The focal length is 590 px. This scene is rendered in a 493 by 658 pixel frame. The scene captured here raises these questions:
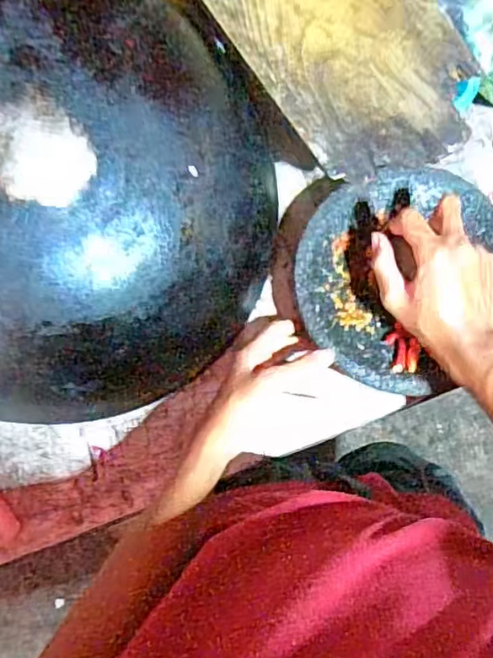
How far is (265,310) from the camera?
59.0 centimetres

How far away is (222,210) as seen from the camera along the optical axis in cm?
49.5

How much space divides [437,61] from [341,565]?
43.2cm

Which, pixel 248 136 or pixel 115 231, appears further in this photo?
pixel 248 136

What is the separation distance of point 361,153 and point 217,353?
0.217m

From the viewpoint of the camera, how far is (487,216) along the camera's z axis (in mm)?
560

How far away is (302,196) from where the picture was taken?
61.5 centimetres

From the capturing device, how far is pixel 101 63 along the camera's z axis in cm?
45.6

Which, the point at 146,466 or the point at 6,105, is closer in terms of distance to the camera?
the point at 6,105

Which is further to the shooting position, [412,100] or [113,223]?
[412,100]

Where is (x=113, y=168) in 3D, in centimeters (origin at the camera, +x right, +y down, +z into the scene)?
(-8.9, -10.8, 45.1)

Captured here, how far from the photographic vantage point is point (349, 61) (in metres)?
0.533

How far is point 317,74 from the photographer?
0.530 meters

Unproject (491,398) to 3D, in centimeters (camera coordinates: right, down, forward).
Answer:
(18.5, 5.2, 42.4)

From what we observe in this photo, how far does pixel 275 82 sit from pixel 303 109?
31mm

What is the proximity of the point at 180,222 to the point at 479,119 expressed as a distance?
35.1cm

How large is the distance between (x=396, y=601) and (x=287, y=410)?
10.64 inches

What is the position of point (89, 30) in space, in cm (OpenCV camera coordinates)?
(-10.3, -19.9, 45.8)

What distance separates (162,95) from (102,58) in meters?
0.044

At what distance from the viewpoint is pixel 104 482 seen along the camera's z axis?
559 mm

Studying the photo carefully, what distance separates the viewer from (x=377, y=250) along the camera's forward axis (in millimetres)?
510
